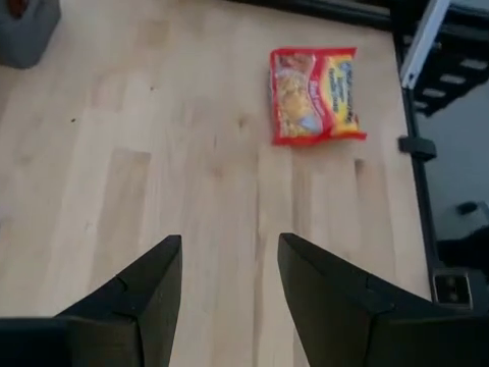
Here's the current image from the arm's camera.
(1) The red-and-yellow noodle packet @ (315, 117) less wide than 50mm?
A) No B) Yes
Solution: A) No
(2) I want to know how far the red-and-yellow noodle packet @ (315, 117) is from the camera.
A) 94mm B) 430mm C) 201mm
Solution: B) 430mm
